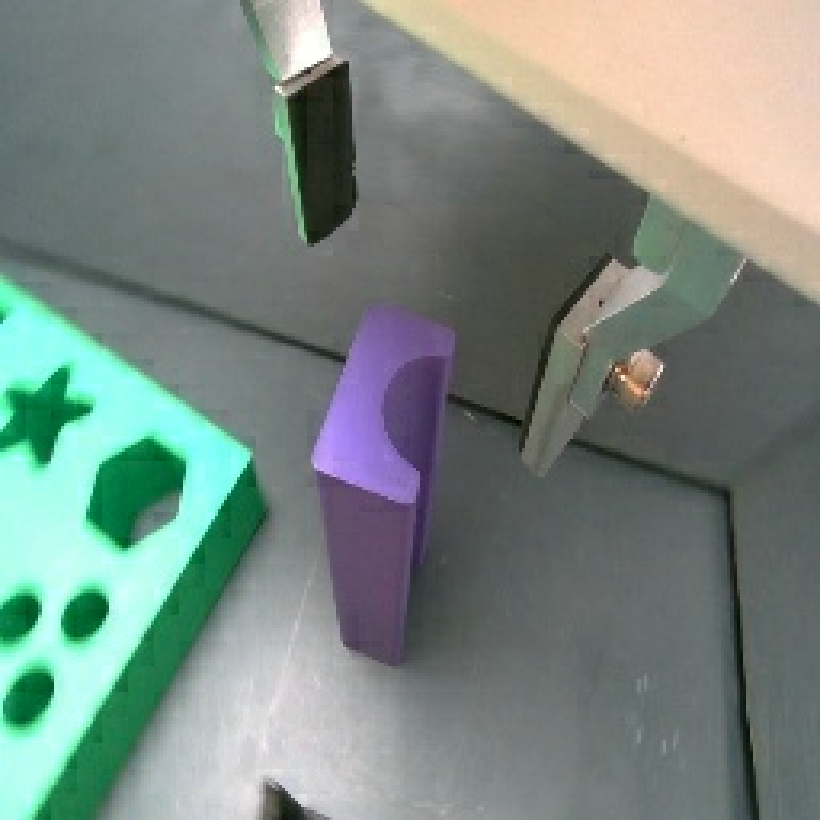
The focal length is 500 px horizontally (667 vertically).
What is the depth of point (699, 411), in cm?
32.2
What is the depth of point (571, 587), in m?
0.303
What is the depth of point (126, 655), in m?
0.229
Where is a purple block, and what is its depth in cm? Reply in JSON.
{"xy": [376, 450], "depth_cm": 16.6}
